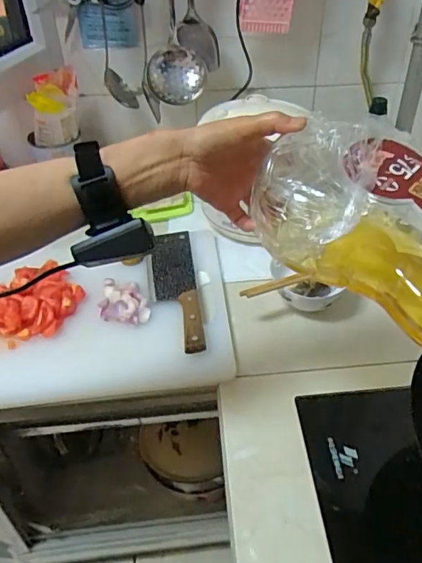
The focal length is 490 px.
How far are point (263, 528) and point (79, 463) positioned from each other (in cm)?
91.9

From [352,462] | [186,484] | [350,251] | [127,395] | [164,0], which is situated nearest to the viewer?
[350,251]

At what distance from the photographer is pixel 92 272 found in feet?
2.805

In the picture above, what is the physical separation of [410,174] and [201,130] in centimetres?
18.0

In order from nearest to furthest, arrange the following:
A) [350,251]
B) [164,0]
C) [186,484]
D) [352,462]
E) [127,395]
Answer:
1. [350,251]
2. [352,462]
3. [127,395]
4. [164,0]
5. [186,484]

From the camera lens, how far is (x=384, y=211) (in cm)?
36.0

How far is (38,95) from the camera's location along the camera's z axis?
85.2 centimetres

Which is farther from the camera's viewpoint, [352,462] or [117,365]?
[117,365]

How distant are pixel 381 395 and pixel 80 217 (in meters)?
0.482

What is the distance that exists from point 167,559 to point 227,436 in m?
0.816

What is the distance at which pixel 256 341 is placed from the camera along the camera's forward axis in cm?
76.5

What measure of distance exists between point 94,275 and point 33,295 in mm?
104

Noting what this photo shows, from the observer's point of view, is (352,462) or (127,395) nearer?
(352,462)

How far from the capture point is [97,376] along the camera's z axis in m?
0.736

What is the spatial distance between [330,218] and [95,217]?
0.672 ft

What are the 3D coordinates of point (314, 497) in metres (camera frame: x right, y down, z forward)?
(0.122, 0.250, 0.599)

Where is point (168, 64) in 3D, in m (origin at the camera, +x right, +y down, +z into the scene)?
(-0.083, -0.420, 0.904)

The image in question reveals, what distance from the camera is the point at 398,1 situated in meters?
0.975

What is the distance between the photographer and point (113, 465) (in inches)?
54.48

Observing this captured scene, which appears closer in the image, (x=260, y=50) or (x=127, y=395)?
(x=127, y=395)

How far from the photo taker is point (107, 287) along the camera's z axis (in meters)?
0.832

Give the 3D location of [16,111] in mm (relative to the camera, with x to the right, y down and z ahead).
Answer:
(-385, -337, 944)

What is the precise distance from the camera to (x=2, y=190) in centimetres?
40.2
